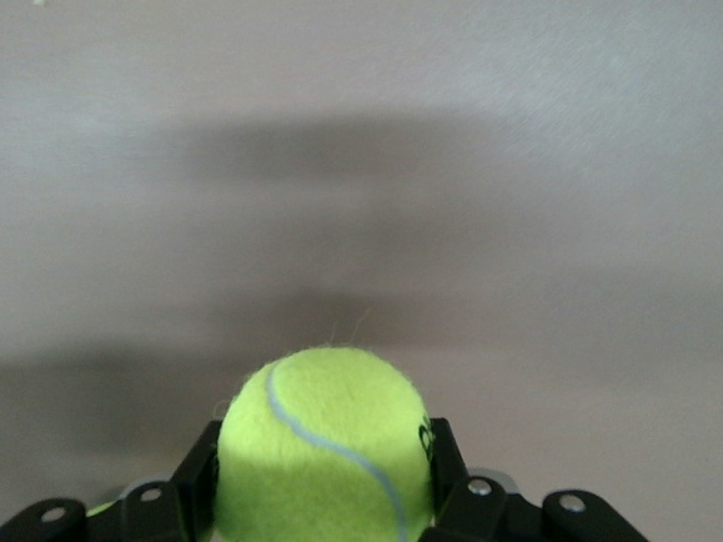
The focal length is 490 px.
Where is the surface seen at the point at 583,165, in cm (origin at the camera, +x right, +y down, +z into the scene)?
(10.7, -5.1, 23.1)

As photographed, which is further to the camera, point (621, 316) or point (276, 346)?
point (276, 346)

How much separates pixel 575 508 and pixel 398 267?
17.0 centimetres

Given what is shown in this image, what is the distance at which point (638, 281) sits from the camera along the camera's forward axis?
9.56 inches

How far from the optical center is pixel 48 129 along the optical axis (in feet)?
0.889

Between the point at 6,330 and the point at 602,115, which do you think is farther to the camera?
the point at 6,330

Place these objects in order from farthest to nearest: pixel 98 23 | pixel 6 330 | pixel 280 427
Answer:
pixel 6 330 > pixel 98 23 > pixel 280 427

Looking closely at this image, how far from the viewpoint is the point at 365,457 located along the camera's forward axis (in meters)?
0.120

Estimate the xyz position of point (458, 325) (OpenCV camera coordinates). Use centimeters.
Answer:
(5.3, 3.0, 26.5)

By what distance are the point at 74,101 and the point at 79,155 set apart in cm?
2.9

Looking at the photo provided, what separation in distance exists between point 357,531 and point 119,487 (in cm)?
29.6

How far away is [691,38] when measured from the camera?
209 mm

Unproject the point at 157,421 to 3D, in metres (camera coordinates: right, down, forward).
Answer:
(-0.135, 0.100, 0.319)

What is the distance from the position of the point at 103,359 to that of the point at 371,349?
17.7 centimetres

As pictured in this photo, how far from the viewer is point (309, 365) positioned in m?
0.138

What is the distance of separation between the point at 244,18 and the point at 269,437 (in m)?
0.207

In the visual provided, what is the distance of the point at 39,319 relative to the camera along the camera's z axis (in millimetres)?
311

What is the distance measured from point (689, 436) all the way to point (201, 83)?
32.3 centimetres

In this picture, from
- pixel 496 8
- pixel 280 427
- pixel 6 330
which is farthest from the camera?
pixel 6 330

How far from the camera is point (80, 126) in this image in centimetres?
26.8

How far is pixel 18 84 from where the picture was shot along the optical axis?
26.6 centimetres

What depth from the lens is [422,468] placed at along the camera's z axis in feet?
0.424
